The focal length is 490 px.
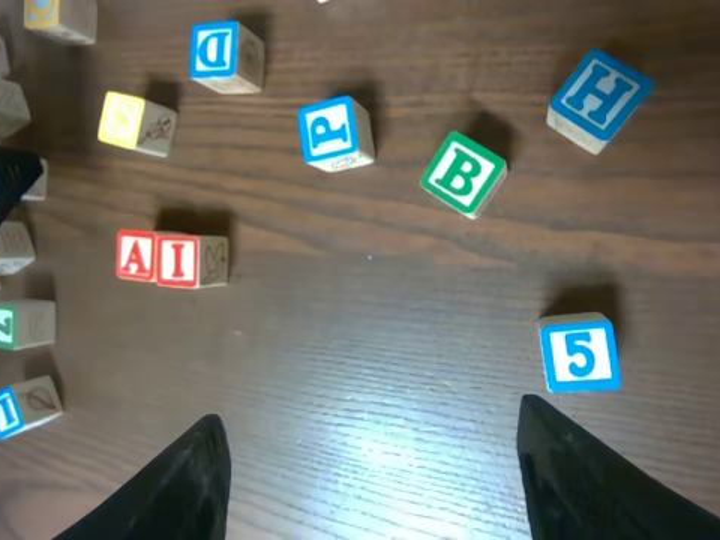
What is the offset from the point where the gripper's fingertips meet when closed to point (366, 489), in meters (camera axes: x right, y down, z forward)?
(0.005, 0.092, 0.184)

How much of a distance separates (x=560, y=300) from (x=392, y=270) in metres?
0.087

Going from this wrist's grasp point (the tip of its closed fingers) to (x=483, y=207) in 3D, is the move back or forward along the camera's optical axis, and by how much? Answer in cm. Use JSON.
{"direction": "forward", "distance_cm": 14.7}

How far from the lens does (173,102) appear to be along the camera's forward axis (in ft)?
1.019

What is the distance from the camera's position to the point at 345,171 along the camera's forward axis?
0.904ft

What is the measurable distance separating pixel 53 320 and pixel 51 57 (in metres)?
0.188

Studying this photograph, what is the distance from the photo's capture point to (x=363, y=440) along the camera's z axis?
0.278 metres

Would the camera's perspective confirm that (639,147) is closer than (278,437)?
Yes

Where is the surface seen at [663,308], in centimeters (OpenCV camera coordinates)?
(14.3, 1.8, 22.8)

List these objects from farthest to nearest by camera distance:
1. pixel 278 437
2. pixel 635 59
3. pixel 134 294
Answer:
pixel 134 294 > pixel 278 437 > pixel 635 59

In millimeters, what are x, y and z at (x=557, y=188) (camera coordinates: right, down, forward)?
(98, -41, 241)

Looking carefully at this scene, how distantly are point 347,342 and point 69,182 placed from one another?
0.232 meters

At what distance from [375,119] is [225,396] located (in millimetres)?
192

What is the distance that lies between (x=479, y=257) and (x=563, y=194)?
2.01 inches

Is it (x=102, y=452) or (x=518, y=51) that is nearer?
(x=518, y=51)

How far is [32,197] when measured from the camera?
0.339m

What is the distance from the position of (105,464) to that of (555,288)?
1.050ft

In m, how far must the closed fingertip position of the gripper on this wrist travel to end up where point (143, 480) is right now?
0.040

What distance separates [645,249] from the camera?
0.230 metres

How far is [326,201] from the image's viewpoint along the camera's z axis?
0.280 metres

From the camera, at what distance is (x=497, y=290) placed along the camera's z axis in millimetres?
252

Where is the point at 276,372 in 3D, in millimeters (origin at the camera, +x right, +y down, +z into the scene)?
(-50, 62, 294)

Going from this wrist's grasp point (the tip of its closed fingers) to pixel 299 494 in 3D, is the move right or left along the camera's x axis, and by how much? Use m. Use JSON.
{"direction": "left", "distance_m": 0.036}

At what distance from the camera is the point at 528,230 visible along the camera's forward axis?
0.807ft

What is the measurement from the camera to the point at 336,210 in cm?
27.8

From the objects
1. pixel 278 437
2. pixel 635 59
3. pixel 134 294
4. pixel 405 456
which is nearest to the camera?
pixel 635 59

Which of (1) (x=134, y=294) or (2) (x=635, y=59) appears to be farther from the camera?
(1) (x=134, y=294)
